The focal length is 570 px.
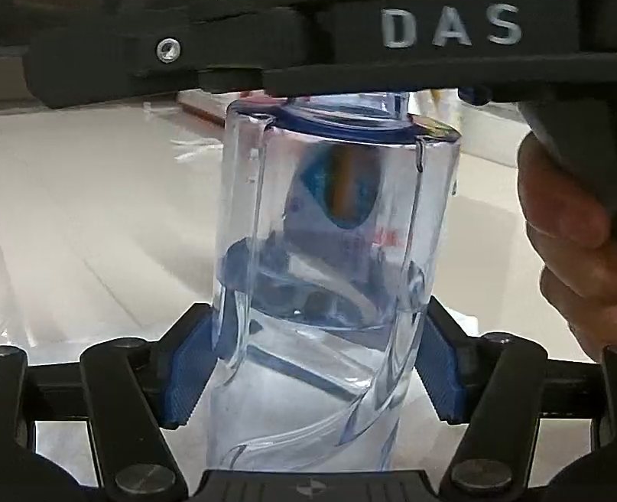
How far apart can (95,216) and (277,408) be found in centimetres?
38.0

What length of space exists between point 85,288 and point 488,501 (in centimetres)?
33.4

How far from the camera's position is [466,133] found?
810 millimetres

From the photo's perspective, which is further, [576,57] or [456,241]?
[456,241]

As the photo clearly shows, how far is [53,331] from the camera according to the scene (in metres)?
0.299

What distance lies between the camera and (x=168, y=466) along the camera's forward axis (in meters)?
0.068

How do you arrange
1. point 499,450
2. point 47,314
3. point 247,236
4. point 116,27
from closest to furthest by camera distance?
point 499,450 < point 116,27 < point 247,236 < point 47,314

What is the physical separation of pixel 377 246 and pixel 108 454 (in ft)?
0.216

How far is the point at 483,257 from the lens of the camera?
466mm

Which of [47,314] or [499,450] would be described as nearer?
[499,450]

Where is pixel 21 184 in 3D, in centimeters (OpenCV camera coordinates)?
(-28.4, -5.9, 51.5)

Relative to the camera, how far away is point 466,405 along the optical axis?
0.346 ft

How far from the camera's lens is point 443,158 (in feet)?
0.369

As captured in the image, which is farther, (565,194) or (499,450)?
(565,194)

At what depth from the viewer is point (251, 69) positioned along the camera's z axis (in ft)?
0.272

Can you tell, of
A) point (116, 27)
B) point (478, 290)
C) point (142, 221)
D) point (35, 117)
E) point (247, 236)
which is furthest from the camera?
point (35, 117)

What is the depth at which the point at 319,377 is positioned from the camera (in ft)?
0.412

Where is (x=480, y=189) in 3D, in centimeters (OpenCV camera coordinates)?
(20.2, -6.9, 65.2)

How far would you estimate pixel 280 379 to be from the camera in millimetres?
127

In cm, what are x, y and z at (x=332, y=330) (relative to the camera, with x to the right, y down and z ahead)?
(0.5, 1.7, 12.1)

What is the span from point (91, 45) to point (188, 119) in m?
0.796

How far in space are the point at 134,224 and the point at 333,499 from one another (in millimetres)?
425

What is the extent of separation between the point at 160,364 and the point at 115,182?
0.485m
